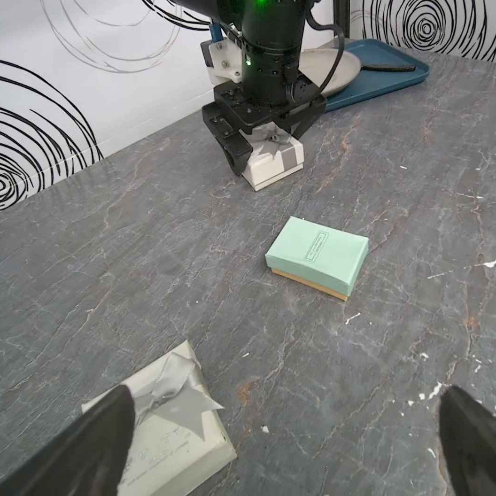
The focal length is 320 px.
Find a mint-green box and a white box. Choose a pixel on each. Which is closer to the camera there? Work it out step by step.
Mint-green box: at (321, 254), depth ≈ 27.8 cm
White box: at (277, 158), depth ≈ 38.8 cm
Comparison: 27.8 < 38.8
Closer: mint-green box
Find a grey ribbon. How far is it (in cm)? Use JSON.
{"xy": [170, 397], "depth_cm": 19.8}
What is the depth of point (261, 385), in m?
0.237
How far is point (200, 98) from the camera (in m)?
0.621
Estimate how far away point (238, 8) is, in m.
0.279
